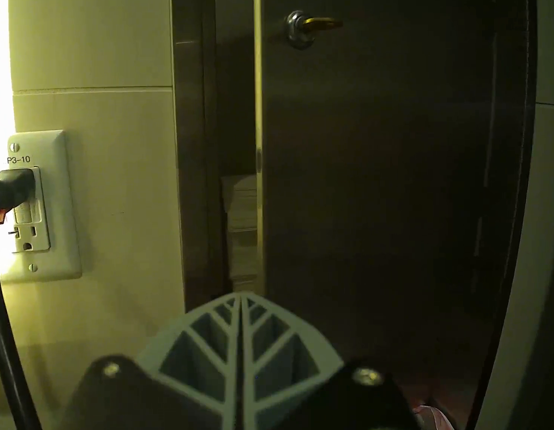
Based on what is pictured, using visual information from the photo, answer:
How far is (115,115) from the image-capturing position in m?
0.27

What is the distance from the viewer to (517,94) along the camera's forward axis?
414mm

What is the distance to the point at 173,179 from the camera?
29.8cm

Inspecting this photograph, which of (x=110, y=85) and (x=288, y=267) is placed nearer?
(x=110, y=85)

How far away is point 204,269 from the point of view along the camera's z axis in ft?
1.07

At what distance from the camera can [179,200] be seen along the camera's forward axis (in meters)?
0.30

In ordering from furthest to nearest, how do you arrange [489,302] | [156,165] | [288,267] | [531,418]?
[531,418]
[489,302]
[288,267]
[156,165]

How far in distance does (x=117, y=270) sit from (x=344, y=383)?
0.27 metres

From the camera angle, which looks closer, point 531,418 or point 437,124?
point 437,124

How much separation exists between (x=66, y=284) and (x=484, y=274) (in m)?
0.48

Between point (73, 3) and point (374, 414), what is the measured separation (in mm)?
310

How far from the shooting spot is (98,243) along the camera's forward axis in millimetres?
288

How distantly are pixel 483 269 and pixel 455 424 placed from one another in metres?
0.29

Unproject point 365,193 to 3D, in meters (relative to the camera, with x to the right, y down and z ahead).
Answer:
(0.089, -0.020, 0.367)

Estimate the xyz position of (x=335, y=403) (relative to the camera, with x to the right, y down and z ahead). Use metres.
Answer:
(0.012, 0.037, 0.071)

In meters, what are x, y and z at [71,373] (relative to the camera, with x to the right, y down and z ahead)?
(-0.187, 0.148, 0.307)

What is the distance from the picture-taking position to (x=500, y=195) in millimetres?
440

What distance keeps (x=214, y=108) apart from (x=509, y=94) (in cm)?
34.6

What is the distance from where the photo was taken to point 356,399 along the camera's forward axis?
72 millimetres

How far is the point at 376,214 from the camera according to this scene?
1.243 ft

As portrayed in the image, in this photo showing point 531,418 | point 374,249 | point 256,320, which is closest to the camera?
point 256,320

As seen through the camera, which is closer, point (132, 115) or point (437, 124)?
point (132, 115)

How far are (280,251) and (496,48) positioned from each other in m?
0.33
